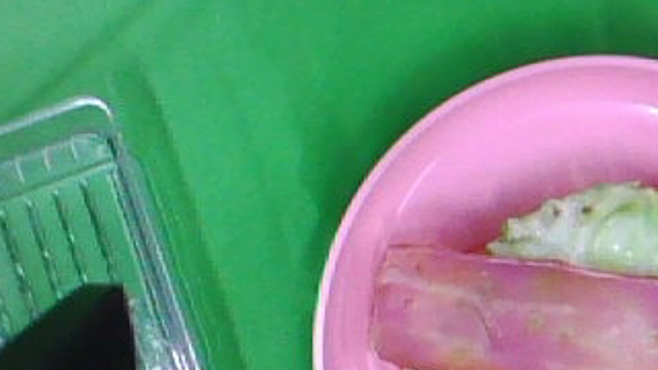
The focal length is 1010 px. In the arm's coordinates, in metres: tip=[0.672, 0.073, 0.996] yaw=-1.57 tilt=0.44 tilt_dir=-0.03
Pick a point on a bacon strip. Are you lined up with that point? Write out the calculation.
Bacon strip: at (541, 321)
Going straight down, the gripper lands at: (388, 223)
Error right in the image ≈ 0.055 m
Error up in the image ≈ -0.033 m
Image right, in the arm's axes = (cos(yaw), sin(yaw)) = (cos(-1.57), sin(-1.57)) = (0.001, -1.000)
Image up, in the arm's axes = (-sin(yaw), cos(yaw)) = (1.000, 0.001)
Move = error right · image right + error up · image up = 0.055 · (0.001, -1.000) + (-0.033) · (1.000, 0.001) = (-0.033, -0.055) m
Goal = tip + move = (0.672, 0.073) + (-0.033, -0.055) = (0.639, 0.018) m
Distance to move = √((-0.033)² + (-0.055)²) = 0.064 m
Lined up (within 0.02 m)? 0.064 ≥ 0.02, so no
